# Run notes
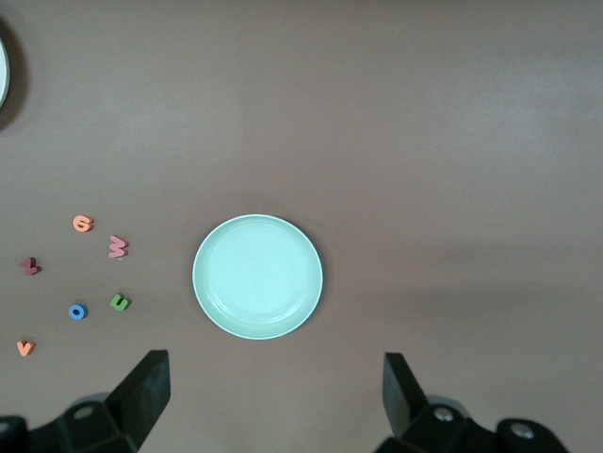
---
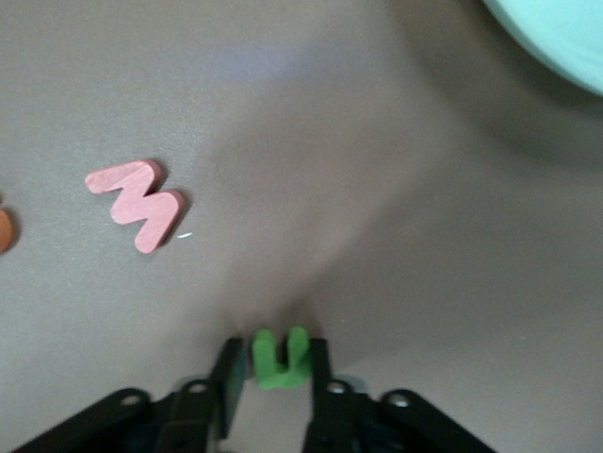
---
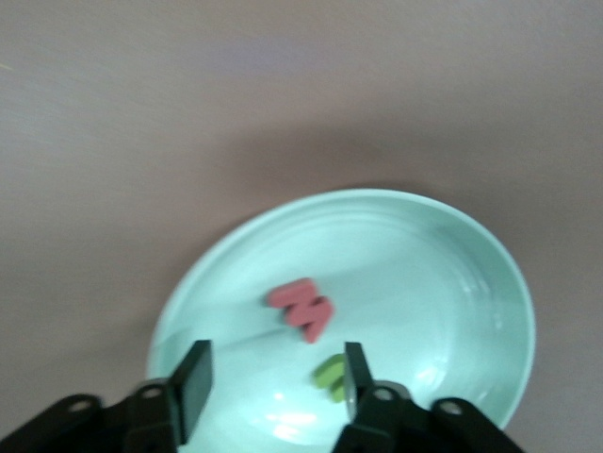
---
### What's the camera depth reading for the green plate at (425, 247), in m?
0.188 m

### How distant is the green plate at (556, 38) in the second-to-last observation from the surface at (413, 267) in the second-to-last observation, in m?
0.093 m

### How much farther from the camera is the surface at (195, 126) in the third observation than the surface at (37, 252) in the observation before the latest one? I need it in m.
0.023 m

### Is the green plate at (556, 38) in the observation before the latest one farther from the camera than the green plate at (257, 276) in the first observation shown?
no

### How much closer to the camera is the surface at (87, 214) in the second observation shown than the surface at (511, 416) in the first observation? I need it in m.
0.471 m

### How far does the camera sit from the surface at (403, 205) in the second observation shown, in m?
0.146 m

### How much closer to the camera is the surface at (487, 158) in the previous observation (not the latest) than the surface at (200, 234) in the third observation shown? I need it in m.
0.038 m

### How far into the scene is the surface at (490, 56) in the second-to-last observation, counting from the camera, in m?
0.134 m

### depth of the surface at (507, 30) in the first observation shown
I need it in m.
0.516 m

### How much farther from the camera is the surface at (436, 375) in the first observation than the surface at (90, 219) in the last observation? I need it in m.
0.430 m

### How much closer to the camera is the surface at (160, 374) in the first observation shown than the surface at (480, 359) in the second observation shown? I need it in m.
0.021 m

